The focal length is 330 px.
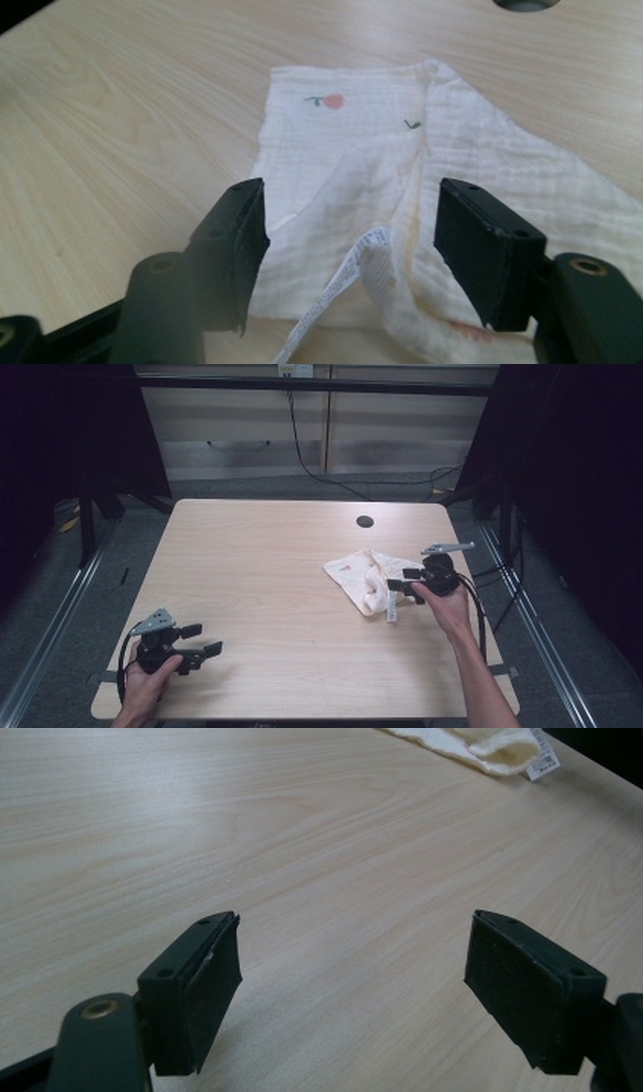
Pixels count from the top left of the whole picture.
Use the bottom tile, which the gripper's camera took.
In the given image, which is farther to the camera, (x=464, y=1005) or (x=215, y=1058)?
(x=464, y=1005)

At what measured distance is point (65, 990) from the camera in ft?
0.385

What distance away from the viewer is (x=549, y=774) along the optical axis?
15.73 inches

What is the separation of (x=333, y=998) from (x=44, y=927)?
0.119m

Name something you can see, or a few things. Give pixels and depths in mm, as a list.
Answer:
- cloth (485, 745): 357 mm

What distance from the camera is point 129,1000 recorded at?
6.4cm

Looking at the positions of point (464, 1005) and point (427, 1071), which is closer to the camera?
point (427, 1071)

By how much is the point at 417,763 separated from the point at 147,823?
248 mm

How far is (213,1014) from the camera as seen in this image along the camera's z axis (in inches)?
3.14

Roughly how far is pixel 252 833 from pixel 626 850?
1.188 feet

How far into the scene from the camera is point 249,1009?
0.430ft

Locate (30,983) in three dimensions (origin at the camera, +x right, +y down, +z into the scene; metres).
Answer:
(-0.103, 0.026, 0.116)

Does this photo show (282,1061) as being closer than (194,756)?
Yes

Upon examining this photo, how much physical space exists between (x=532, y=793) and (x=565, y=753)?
214 millimetres

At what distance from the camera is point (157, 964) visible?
0.069 metres

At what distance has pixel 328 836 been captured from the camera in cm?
20.9

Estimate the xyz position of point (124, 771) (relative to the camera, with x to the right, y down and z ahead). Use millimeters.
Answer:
(-118, -83, 196)

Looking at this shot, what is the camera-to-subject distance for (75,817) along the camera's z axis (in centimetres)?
16.5
